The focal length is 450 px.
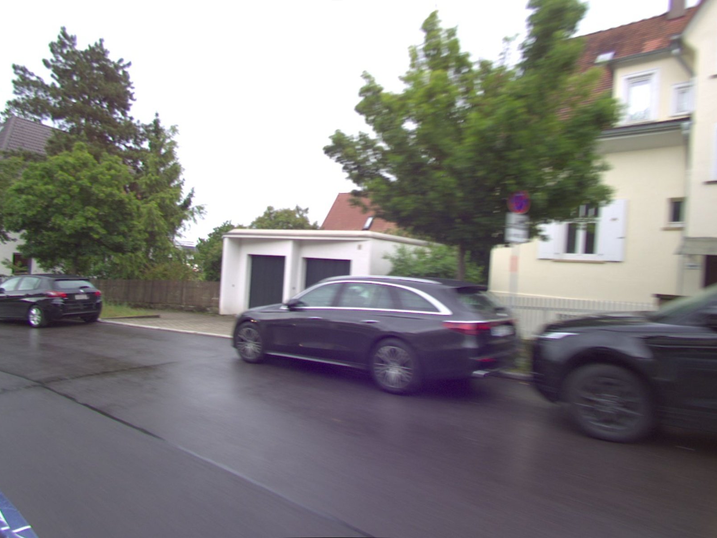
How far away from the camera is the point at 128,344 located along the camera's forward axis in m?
9.81

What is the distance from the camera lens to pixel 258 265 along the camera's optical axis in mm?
17153

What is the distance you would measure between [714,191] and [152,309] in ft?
63.1

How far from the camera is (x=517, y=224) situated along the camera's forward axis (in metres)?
7.39

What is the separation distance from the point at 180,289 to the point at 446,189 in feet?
45.8

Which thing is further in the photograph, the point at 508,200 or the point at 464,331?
the point at 508,200

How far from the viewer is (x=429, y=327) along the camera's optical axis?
548 cm

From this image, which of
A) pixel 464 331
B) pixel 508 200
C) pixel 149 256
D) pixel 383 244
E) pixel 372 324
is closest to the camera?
pixel 464 331

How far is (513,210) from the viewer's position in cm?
734

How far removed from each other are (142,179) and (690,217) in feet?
80.6

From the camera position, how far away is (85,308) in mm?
12593

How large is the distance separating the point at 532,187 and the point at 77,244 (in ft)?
48.0

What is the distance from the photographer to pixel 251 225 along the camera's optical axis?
19.1m

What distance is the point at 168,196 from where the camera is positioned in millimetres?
22537

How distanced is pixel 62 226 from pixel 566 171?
14.9 metres

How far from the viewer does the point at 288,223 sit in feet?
62.9

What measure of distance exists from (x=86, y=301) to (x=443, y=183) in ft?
35.6

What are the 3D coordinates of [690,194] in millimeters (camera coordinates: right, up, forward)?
(8079, 1773, 11252)

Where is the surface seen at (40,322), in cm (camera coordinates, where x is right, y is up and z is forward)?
(-866, -142, 1181)

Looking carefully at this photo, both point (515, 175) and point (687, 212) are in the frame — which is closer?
point (515, 175)

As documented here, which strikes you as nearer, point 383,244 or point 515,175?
point 515,175

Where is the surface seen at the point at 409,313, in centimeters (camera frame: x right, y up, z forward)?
(63, -54, 562)

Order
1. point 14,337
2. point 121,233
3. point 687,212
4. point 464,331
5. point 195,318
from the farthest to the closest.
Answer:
point 195,318
point 121,233
point 687,212
point 14,337
point 464,331
